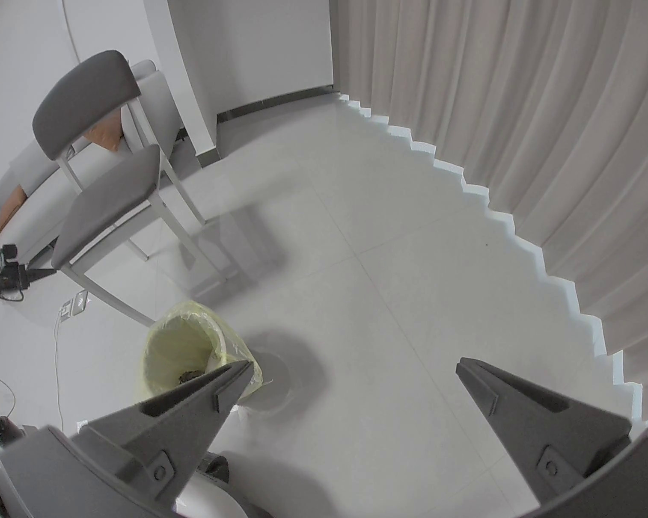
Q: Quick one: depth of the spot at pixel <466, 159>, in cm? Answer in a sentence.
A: The range from the camera to the spot at pixel <466, 159> is 89.1 cm.
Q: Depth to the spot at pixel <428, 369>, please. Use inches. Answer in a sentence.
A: The spot at pixel <428, 369> is at a depth of 21.2 in.
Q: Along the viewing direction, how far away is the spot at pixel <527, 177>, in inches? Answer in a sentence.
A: The camera is separated from the spot at pixel <527, 177> by 23.7 in.
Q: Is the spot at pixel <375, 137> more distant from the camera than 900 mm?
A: Yes
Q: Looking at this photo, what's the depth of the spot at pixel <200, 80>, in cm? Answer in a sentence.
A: From where the picture was taken, the spot at pixel <200, 80> is about 118.8 cm away.
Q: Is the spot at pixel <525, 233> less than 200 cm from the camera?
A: Yes
